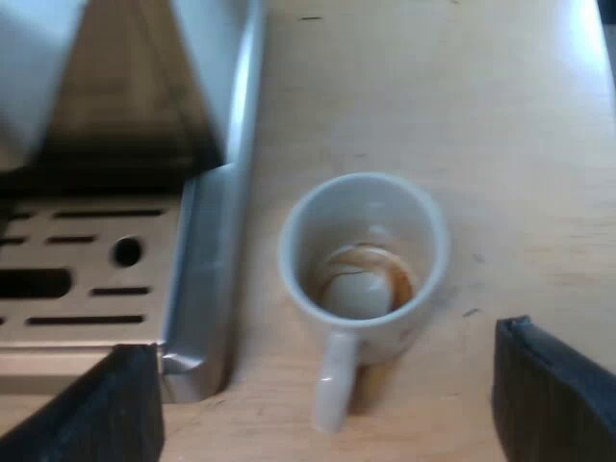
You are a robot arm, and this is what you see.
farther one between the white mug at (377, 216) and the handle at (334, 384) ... The white mug.
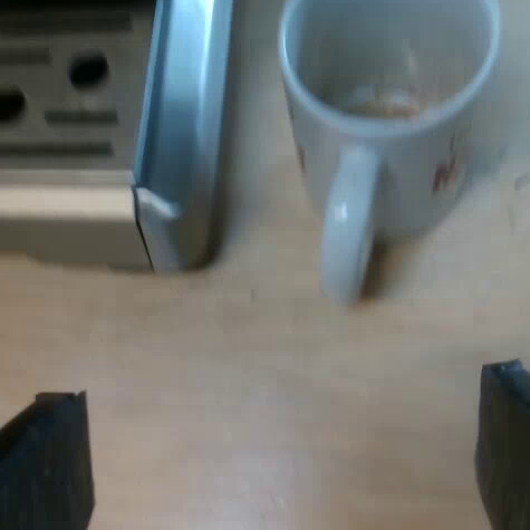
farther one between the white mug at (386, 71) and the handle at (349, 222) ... The white mug.
